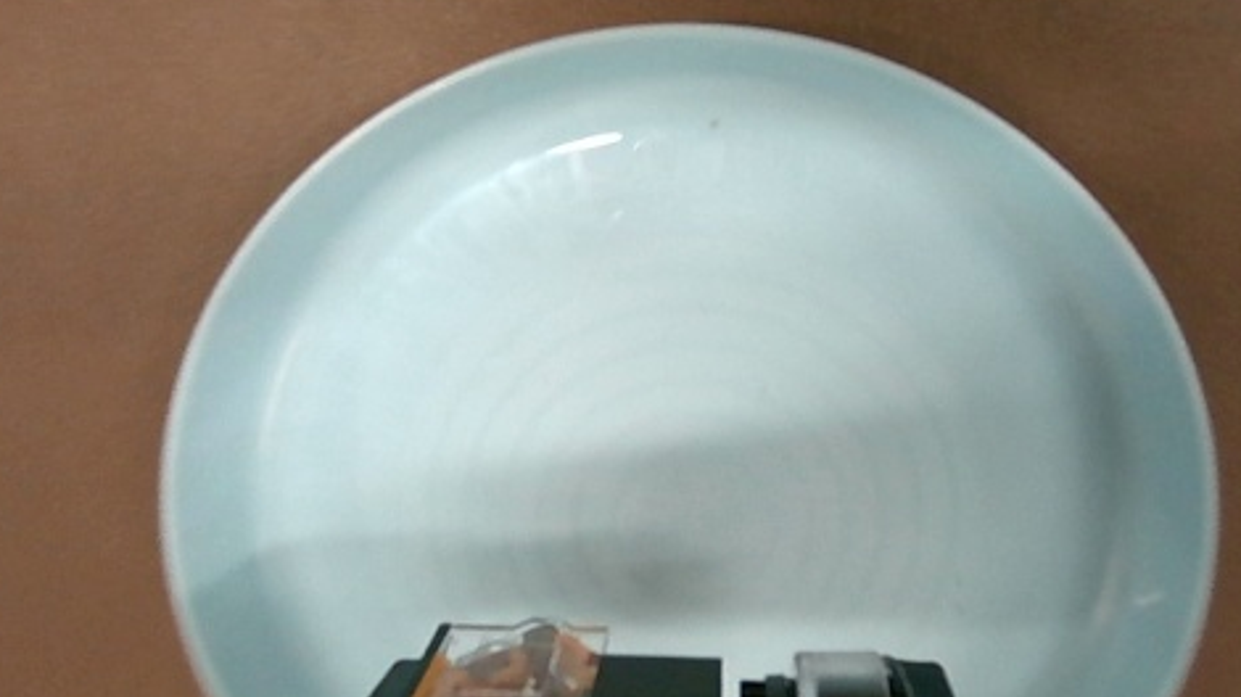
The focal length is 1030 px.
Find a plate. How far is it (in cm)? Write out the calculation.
Position in the image: (701, 339)
Endpoints: (177, 381), (1208, 426)
Apparent size = sqrt((1208 - 177)^2 + (426 - 381)^2) = 1032 px
Actual size: about 17.2 cm
Depth = focal length * actual size / apparent size = 1030 * 17.2 / 1032 = 17.2 cm
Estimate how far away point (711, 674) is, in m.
0.134
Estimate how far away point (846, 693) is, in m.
0.131
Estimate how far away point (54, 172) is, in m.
0.179
